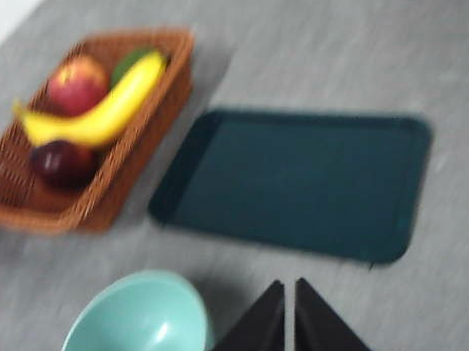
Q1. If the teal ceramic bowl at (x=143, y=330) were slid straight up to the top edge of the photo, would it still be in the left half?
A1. yes

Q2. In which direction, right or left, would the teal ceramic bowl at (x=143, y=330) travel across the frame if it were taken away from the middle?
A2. left

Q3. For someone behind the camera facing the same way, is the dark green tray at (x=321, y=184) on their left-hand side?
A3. no

